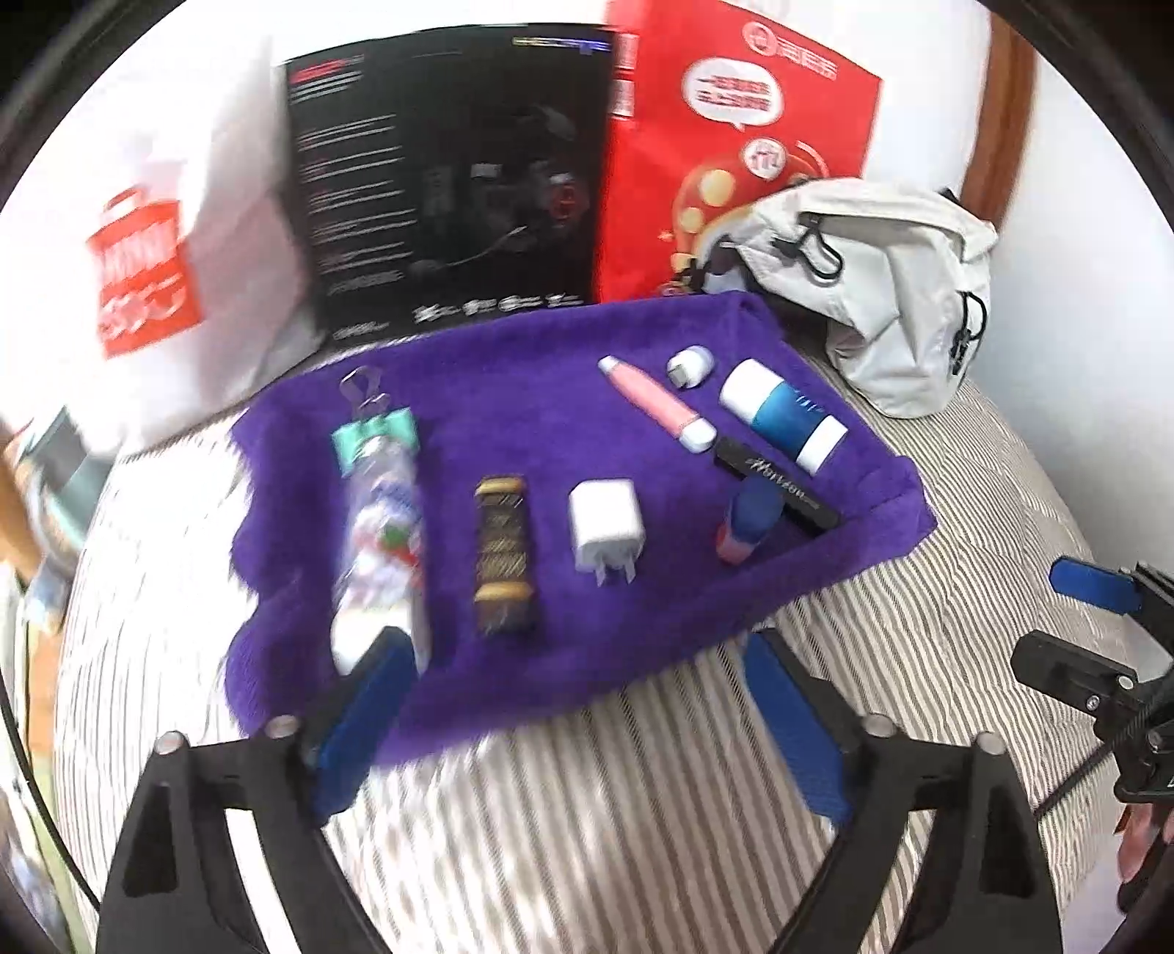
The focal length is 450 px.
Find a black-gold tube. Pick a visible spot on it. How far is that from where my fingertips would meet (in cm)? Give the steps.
Where the fingertips would meet: at (580, 626), depth: about 13.1 cm
Black-gold tube: at (503, 566), depth: about 18.4 cm
Ahead = object depth - fingertip depth = 18.4 - 13.1 = 5.3 cm
Right of the fingertips: about -3.2 cm
Down from the fingertips: about -1.1 cm
Distance = sqrt(ahead^2 + right^2 + down^2) = sqrt(5.3^2 + (-3.2)^2 + (-1.1)^2) = 6.3 cm
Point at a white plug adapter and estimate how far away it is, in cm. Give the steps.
Pixel: (606, 524)
Opposite edges: (602, 480), (612, 572)
Apparent span = sqrt((612 - 602)^2 + (572 - 480)^2) = 93 px
True span: about 3.9 cm
Distance from the camera = focal length * true span / apparent span = 450 * 3.9 / 93 = 18.9 cm
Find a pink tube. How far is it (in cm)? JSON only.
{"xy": [657, 399], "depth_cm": 25.1}
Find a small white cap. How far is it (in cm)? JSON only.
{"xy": [690, 366], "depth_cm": 26.4}
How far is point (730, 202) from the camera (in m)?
0.247
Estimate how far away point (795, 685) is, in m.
0.082
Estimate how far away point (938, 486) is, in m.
0.252
